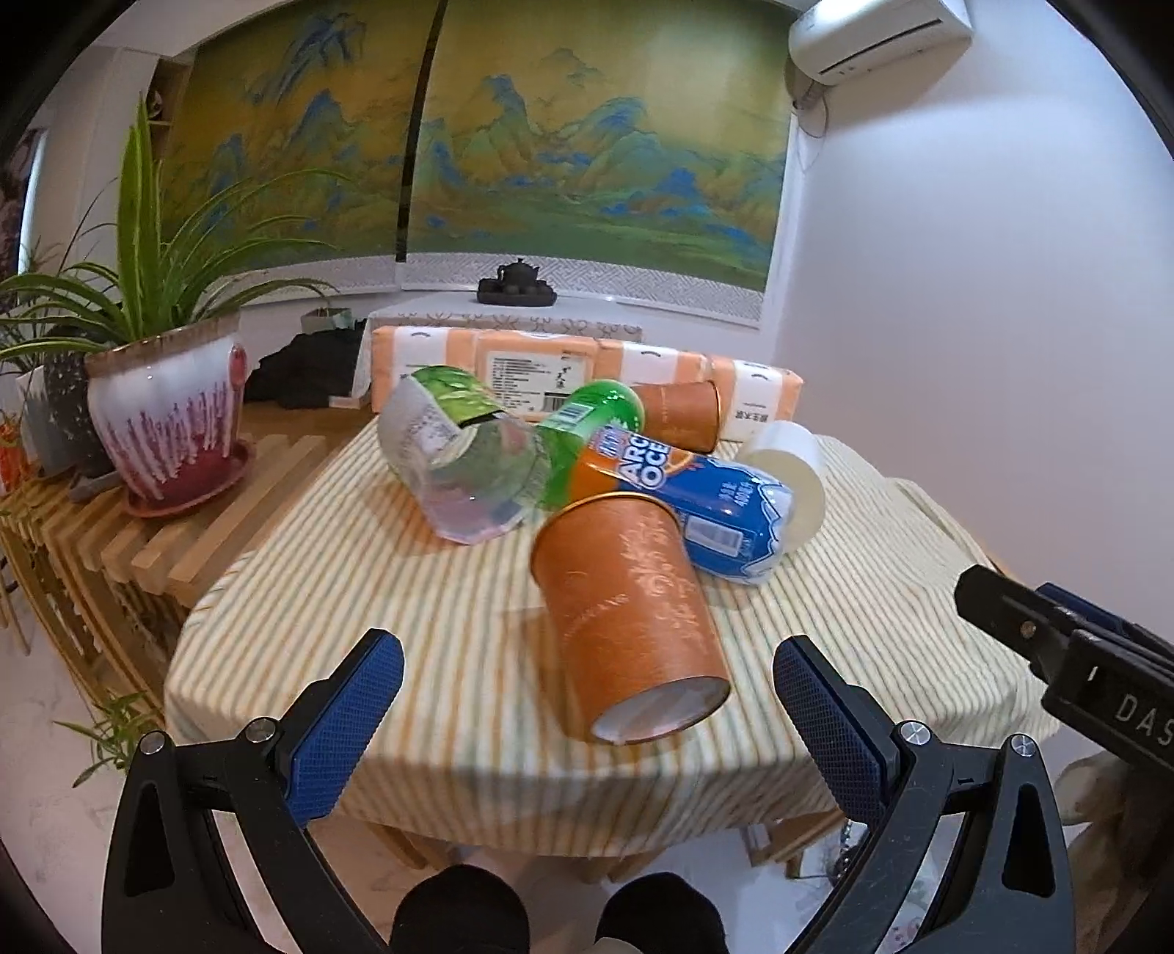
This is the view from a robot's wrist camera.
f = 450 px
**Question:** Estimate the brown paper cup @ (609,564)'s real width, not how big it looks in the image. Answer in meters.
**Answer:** about 0.056 meters

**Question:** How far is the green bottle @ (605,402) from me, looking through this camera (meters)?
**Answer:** about 0.333 meters

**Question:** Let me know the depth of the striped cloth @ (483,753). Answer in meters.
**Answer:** about 0.147 meters

